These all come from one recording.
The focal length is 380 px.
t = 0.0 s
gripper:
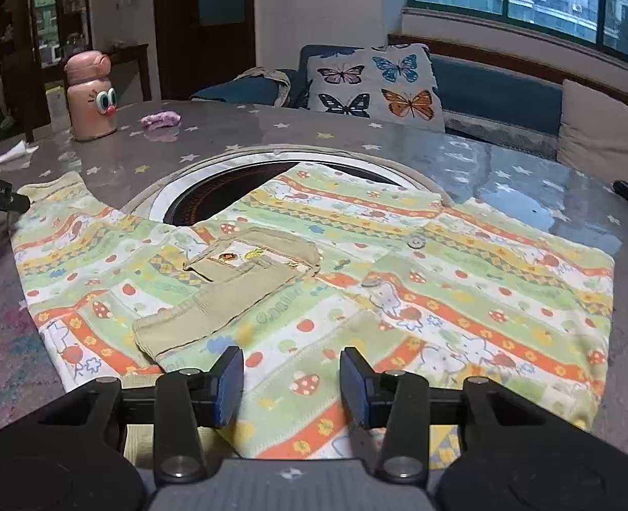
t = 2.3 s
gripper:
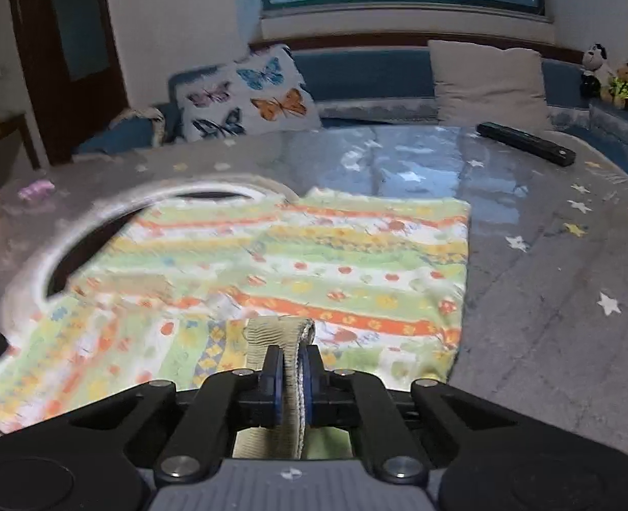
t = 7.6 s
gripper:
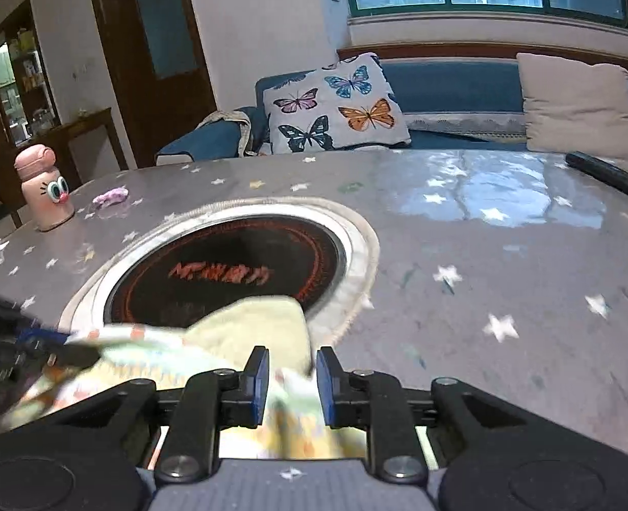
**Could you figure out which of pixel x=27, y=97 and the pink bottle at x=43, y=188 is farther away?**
pixel x=27, y=97

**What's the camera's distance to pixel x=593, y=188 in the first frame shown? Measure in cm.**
43 cm

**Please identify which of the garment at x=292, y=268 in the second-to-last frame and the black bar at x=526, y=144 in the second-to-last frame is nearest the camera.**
the garment

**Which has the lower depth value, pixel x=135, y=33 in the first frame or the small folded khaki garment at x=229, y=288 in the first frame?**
the small folded khaki garment at x=229, y=288 in the first frame

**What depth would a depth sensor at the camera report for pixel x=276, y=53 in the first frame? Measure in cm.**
203 cm

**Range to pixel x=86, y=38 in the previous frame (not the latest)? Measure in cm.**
196 cm

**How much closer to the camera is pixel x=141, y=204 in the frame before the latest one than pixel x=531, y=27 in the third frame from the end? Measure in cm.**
142 cm

